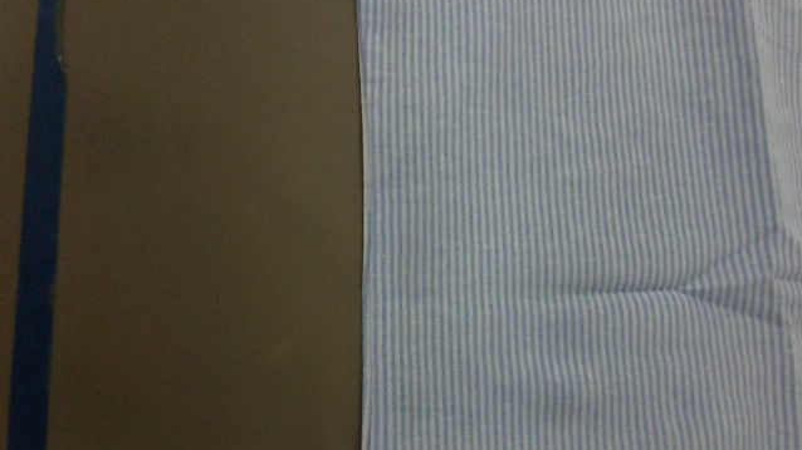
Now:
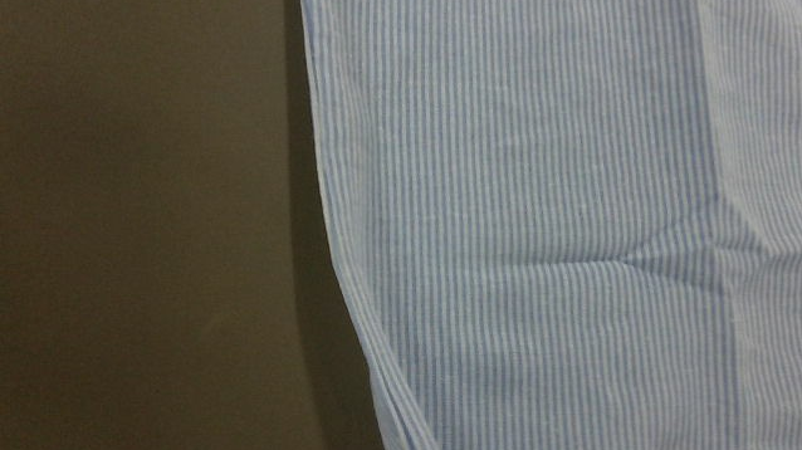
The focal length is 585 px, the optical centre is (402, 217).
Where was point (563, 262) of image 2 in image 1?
[622, 291]
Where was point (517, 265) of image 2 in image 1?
[576, 295]
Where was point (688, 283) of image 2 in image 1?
[746, 314]
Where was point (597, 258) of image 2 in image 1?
[656, 288]
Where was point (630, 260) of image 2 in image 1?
[688, 290]
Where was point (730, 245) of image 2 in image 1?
[790, 277]
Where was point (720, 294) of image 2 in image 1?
[779, 325]
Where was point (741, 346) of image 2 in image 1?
[800, 378]
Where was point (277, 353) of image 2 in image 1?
[342, 378]
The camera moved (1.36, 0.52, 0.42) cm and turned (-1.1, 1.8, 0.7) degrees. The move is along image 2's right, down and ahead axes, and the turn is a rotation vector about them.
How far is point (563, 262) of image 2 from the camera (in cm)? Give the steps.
Same point in image 1: (622, 291)
Lens distortion: small
Without the rotation = (622, 291) rotated by (1.1, -1.8, -0.7) degrees = (602, 276)
Parallax in x = 602 - 563 = 39 px
Pixels from centre = 602 - 402 = 200 px
Depth = (focal length * move right - pixels from centre * move ahead) / parallax = (585 * 1.36 - 200 * 0.42) / 39 = (795.6 - 84) / 39 = 711.6 / 39 = 18.2 cm
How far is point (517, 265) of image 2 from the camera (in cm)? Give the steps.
Same point in image 1: (576, 295)
Lens distortion: small
Without the rotation = (576, 295) rotated by (1.1, -1.8, -0.7) degrees = (557, 281)
Parallax in x = 557 - 517 = 40 px
Pixels from centre = 557 - 402 = 155 px
Depth = (focal length * move right - pixels from centre * move ahead) / parallax = (585 * 1.36 - 155 * 0.42) / 40 = (795.6 - 65.1) / 40 = 730.5 / 40 = 18.3 cm
